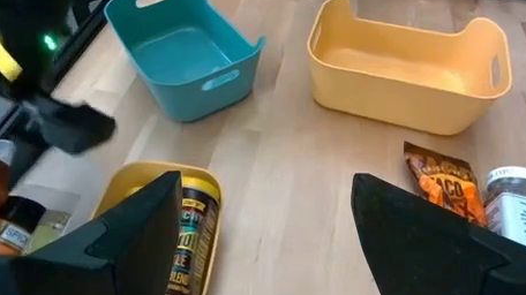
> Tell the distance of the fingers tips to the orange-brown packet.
34.1 cm.
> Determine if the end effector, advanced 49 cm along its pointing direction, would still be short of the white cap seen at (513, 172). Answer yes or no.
No.
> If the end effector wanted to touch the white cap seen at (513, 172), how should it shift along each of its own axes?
Right: 25.8 cm, down: 10.3 cm, forward: 21.1 cm.
